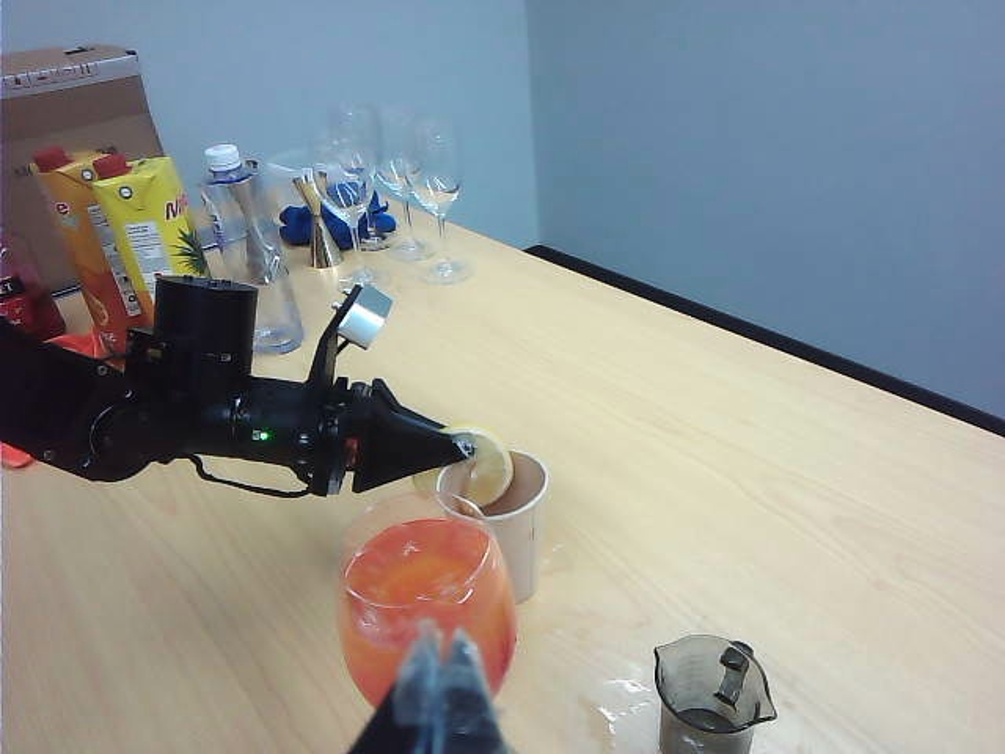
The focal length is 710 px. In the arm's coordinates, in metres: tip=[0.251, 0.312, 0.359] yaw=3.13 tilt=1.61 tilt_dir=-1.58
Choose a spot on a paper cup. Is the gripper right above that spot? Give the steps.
Paper cup: at (507, 522)
Going straight down, the gripper lands: below the picture
Error right in the picture ≈ -0.010 m
Error up in the picture ≈ 0.286 m
Picture right, in the arm's axes = (cos(yaw), sin(yaw)) = (cos(3.13), sin(3.13)) = (-1.000, 0.012)
Picture up, in the arm's axes = (-sin(yaw), cos(yaw)) = (-0.012, -1.000)
Move = error right * picture right + error up * picture up = -0.010 * (-1.000, 0.012) + 0.286 * (-0.012, -1.000) = (0.007, -0.286) m
Target = tip + move = (0.251, 0.312) + (0.007, -0.286) = (0.258, 0.026) m
Distance to move = sqrt(0.007^2 + (-0.286)^2) = 0.286 m
Lined up (within 0.02 m)? 0.286 >= 0.02, so no
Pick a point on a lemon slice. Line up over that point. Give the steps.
Lemon slice: at (490, 467)
Going straight down, the gripper lands: below the picture
Error right in the picture ≈ -0.024 m
Error up in the picture ≈ 0.340 m
Picture right, in the arm's axes = (cos(yaw), sin(yaw)) = (cos(3.13), sin(3.13)) = (-1.000, 0.012)
Picture up, in the arm's axes = (-sin(yaw), cos(yaw)) = (-0.012, -1.000)
Move = error right * picture right + error up * picture up = -0.024 * (-1.000, 0.012) + 0.340 * (-0.012, -1.000) = (0.020, -0.340) m
Target = tip + move = (0.251, 0.312) + (0.020, -0.340) = (0.271, -0.028) m
Distance to move = sqrt(0.020^2 + (-0.340)^2) = 0.341 m
Lined up before the move (within 0.02 m)? 0.341 >= 0.02, so no
